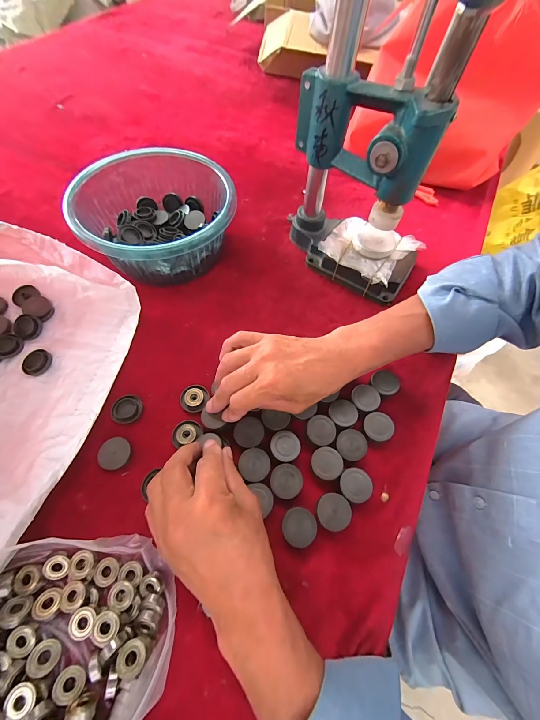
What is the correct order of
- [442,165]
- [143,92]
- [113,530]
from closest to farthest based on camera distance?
[113,530], [442,165], [143,92]

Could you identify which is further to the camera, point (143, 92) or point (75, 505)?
point (143, 92)

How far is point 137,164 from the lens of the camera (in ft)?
1.36

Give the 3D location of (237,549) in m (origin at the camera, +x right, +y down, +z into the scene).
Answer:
(-0.023, 0.136, 0.201)

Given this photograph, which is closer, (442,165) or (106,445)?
(106,445)

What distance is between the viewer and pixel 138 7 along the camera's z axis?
918 millimetres

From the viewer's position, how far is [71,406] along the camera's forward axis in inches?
12.24

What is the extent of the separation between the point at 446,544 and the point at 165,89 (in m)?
1.07

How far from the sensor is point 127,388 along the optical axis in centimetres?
33.5

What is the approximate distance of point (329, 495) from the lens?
281 mm

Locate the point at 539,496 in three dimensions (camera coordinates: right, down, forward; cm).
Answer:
(23.9, 12.1, 25.0)

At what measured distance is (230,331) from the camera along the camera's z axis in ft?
1.26

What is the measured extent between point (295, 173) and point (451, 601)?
70.0 cm

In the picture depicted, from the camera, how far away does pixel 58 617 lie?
23.9 centimetres

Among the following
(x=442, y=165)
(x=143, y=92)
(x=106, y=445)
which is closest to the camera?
(x=106, y=445)

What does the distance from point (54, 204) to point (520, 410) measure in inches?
62.07

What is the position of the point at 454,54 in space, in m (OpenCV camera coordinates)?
(0.152, -0.252, 0.232)

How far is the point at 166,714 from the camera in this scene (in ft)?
0.72

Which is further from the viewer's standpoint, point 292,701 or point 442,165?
point 442,165

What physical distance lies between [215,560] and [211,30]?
1365 mm

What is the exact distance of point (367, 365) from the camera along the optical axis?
0.28m

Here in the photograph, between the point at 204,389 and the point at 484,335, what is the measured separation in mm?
314

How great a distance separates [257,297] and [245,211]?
0.19 metres
